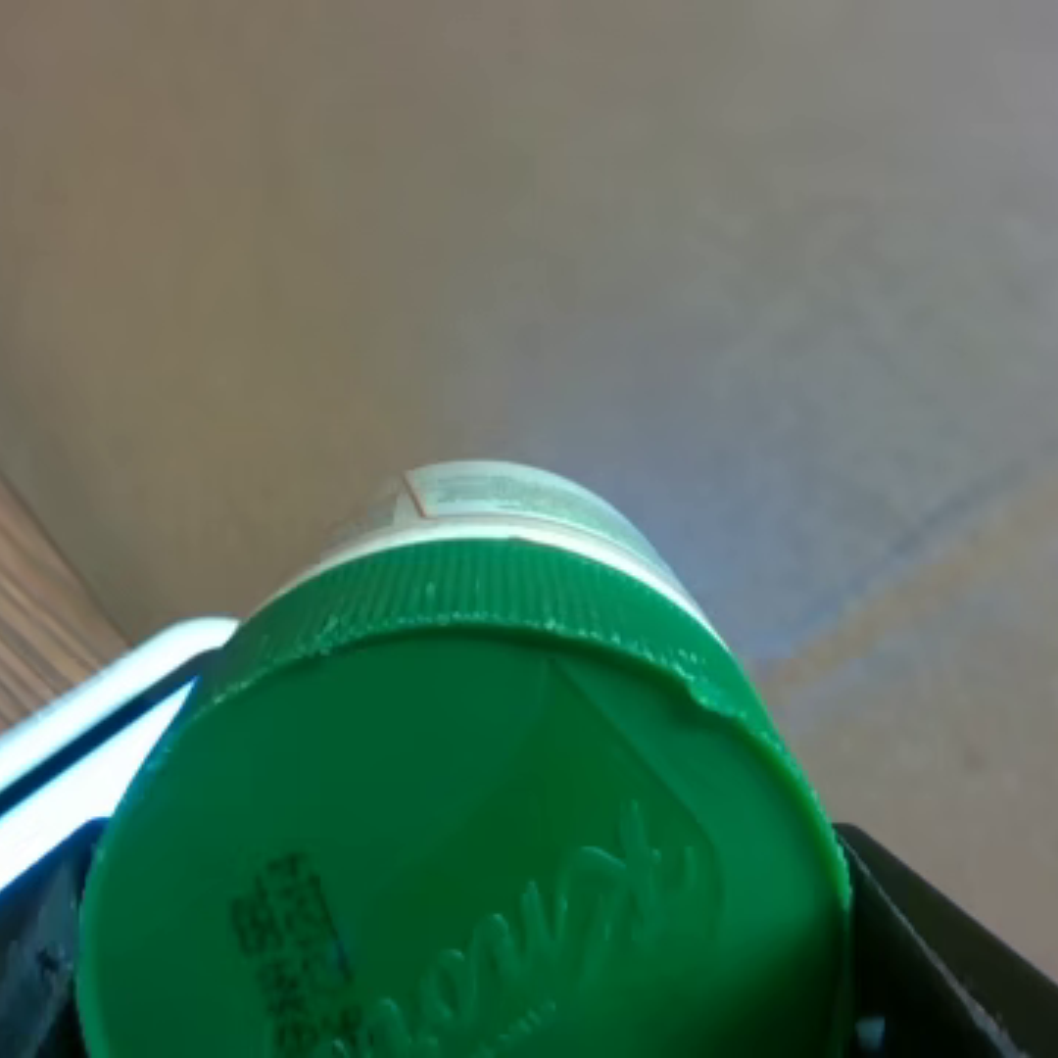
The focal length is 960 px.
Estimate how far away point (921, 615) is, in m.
0.22
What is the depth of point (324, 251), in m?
0.26
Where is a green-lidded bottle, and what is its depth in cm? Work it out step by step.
Location: (471, 850)
Edges: (151, 759), (792, 759)
Span in pixels = 792 - 151 = 641 px
Physical span ≈ 4.9 cm
Depth = focal length × physical span / span in pixels = 960 × 4.9 / 641 = 7.3 cm
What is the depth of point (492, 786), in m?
0.07
